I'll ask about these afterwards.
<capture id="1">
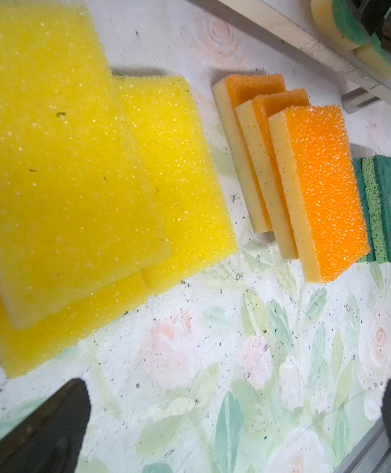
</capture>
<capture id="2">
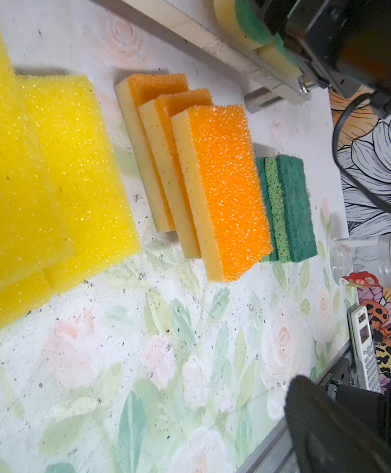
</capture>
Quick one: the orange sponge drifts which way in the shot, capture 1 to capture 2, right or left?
left
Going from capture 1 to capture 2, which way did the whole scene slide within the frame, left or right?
left
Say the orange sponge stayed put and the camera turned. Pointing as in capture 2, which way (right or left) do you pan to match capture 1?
left
